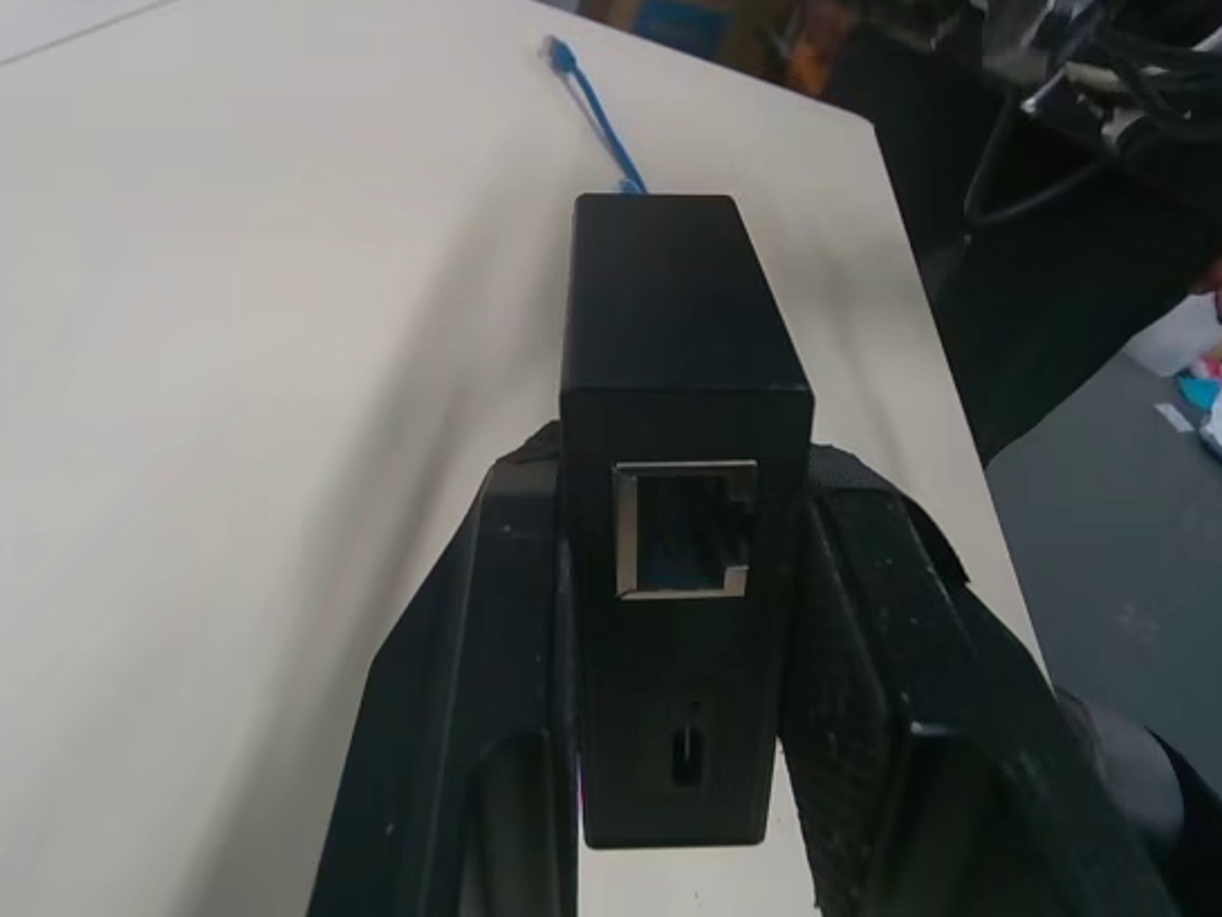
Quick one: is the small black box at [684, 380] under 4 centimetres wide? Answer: yes
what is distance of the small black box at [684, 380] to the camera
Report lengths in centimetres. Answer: 7 centimetres
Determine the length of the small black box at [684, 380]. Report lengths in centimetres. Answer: 7 centimetres
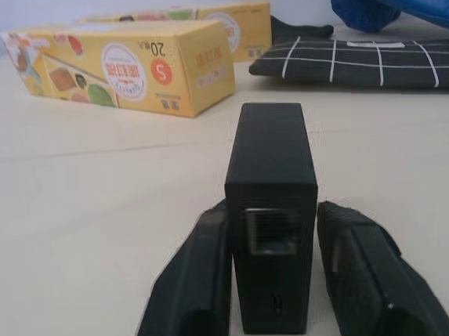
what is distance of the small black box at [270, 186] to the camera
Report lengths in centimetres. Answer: 7 centimetres
